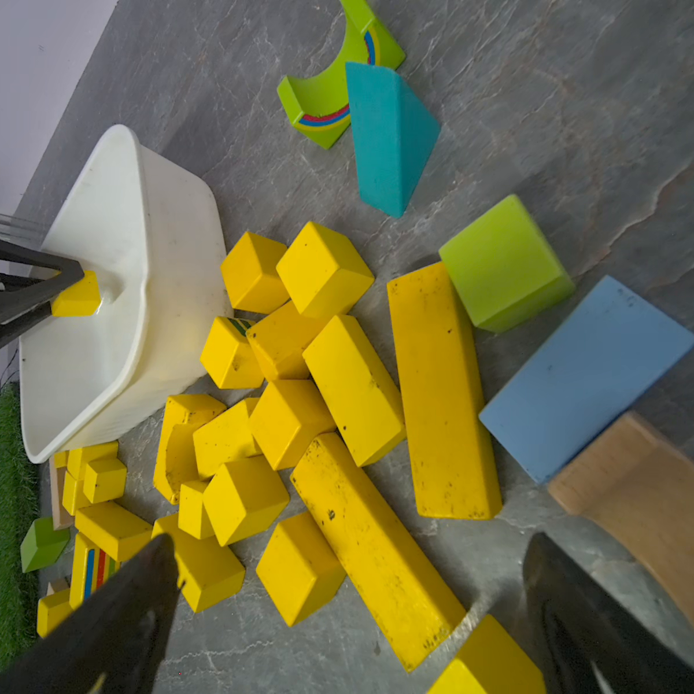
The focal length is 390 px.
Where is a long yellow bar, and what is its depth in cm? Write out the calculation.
Position in the image: (380, 553)
Edges: (345, 569), (403, 526)
Size in the image = sqrt((403 - 345)**2 + (569 - 526)**2) = 72 px
Actual size ~ 3.2 cm
Depth = focal length * actual size / size in the image = 390 * 3.2 / 72 = 17.3 cm
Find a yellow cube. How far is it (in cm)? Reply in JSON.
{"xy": [78, 296], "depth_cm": 31.3}
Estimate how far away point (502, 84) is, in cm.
16.0
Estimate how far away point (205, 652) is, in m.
0.258
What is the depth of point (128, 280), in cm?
35.2
